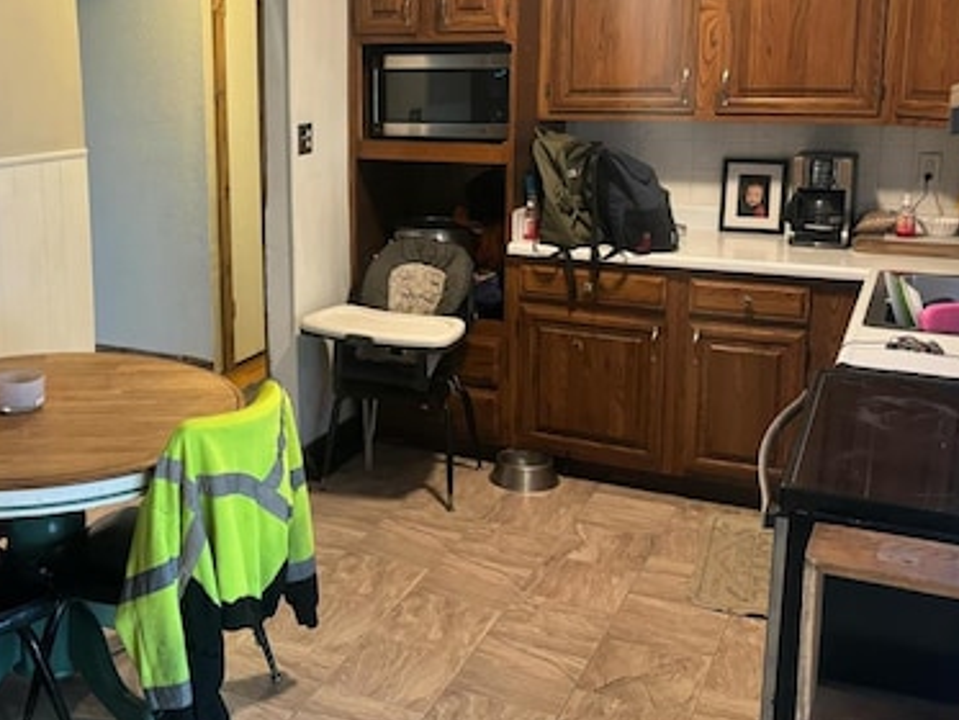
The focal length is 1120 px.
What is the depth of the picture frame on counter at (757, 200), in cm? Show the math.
Edge pixels: (753, 158), (753, 232)
Actual size ≈ 27.5 cm
Size in pixels = 232 - 158 = 74 px
Depth = focal length * actual size / size in pixels = 1120 * 27.5 / 74 = 416.2 cm
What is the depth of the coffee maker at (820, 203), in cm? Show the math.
Edge pixels: (820, 150), (820, 244)
Actual size ≈ 33.8 cm
Size in pixels = 244 - 150 = 94 px
Depth = focal length * actual size / size in pixels = 1120 * 33.8 / 94 = 402.7 cm
